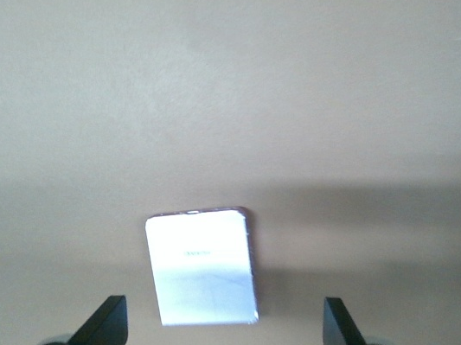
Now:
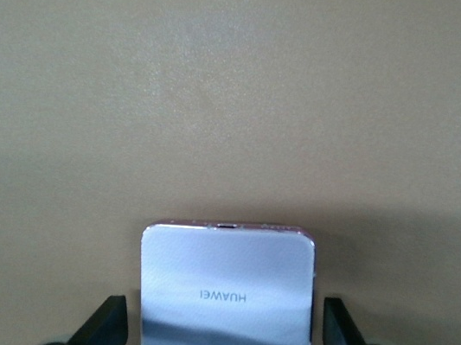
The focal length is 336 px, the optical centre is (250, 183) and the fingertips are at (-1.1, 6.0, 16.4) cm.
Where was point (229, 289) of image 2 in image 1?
[200, 249]
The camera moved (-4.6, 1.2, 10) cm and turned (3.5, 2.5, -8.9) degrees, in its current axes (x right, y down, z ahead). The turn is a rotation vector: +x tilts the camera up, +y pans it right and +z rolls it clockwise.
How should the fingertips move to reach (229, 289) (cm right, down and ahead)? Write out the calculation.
Match in image 1: (200, 249)
Lens distortion: small
Without the rotation = (200, 249) rotated by (-3.5, -2.5, 8.9) degrees = (173, 261)
Disparity in x = 173 - 229 = -56 px
Pixels from centre = 173 - 250 = -77 px
Depth = (focal length * move right - pixels from centre * move ahead) / disparity = (336 * (-4.6) - (-77) * 10) / (-56) = (-1545.6 - (-770)) / (-56) = -775.6 / (-56) = 13.8 cm
Right of the camera = (x - centre x) * depth / focal length = (229 - 250) * 13.8 / 336 = -0.9 cm
Down from the camera = (y - centre y) * depth / focal length = (289 - 183) * 13.8 / 336 = 4.4 cm
From the fingertips = (right, down, depth) - fingertips = (-0.9, 4.4, 13.8) - (-1.1, 6.0, 16.4) = (0.2, -1.6, -2.6) cm
Between the fingers? no
